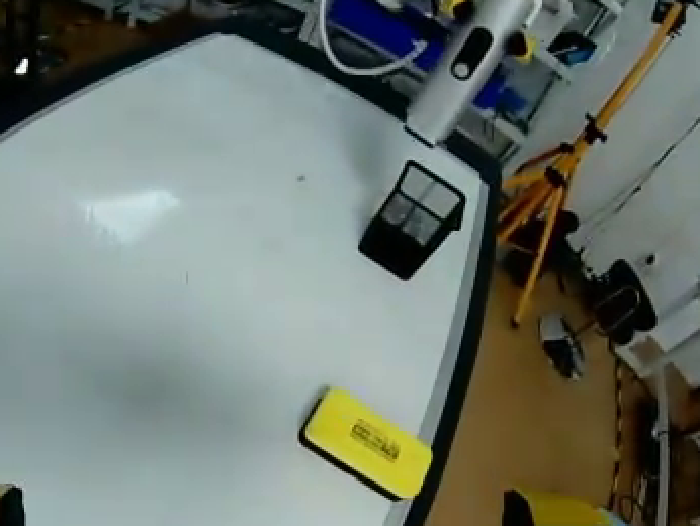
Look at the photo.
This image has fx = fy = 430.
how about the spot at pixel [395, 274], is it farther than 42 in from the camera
No.
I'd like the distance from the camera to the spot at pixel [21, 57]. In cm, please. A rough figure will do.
145 cm.
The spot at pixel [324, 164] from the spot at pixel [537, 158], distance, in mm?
2011 mm.
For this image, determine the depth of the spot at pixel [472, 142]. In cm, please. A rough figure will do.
86 cm.
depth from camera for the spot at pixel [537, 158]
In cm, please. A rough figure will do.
219 cm.
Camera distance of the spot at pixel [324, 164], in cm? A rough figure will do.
57 cm.
